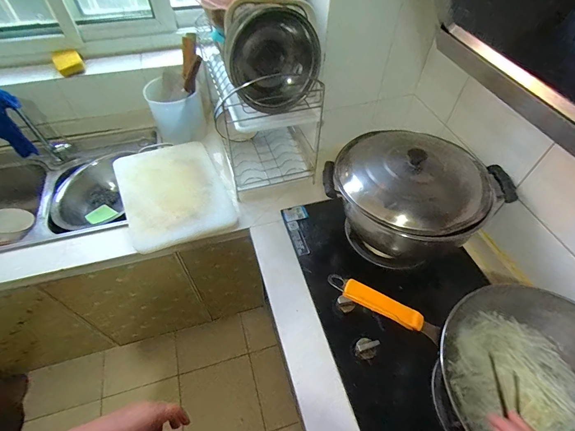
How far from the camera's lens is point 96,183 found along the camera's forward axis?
105.1cm

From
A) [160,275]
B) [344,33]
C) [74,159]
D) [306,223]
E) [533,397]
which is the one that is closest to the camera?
[533,397]

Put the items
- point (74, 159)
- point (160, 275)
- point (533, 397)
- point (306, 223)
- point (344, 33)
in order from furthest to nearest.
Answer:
point (74, 159), point (160, 275), point (306, 223), point (344, 33), point (533, 397)

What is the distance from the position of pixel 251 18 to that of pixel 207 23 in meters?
0.433

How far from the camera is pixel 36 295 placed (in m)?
0.895

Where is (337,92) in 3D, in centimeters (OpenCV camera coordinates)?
(13.1, -32.1, 82.8)

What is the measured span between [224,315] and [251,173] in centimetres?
66.9

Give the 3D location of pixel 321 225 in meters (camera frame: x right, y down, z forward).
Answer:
(0.089, 0.027, 0.822)

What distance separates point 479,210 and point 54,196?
1140 millimetres

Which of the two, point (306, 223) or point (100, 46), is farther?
point (100, 46)

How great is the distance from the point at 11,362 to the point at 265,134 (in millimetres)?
1217

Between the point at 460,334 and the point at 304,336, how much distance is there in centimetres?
29.5

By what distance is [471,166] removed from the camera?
0.677m

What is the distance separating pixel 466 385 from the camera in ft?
1.742

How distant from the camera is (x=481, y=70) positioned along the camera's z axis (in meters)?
0.609

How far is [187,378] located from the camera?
1.340 m

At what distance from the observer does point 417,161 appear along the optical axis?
65.9 centimetres

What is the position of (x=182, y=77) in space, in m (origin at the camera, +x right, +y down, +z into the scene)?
(-0.334, -0.439, 1.006)

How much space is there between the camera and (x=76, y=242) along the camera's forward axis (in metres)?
0.839

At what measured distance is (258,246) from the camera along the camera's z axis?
0.814 m

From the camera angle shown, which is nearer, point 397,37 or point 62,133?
point 397,37

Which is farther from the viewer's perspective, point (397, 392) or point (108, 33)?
point (108, 33)

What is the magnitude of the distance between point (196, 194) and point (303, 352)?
513mm
